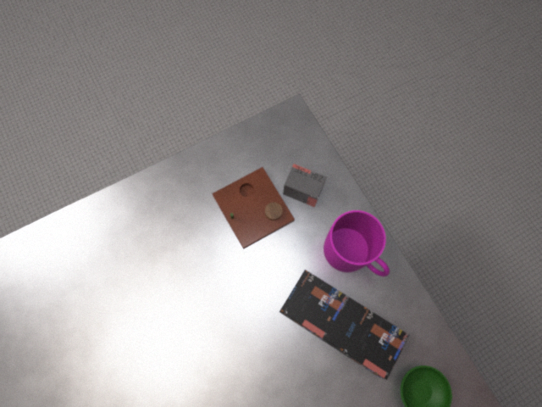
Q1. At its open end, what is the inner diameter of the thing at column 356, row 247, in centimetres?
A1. 9.2 centimetres

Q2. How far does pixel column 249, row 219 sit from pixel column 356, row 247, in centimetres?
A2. 22.4 centimetres

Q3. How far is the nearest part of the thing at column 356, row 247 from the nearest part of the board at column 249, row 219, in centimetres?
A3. 7.2 centimetres

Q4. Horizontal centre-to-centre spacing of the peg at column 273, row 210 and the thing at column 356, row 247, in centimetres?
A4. 16.4 centimetres

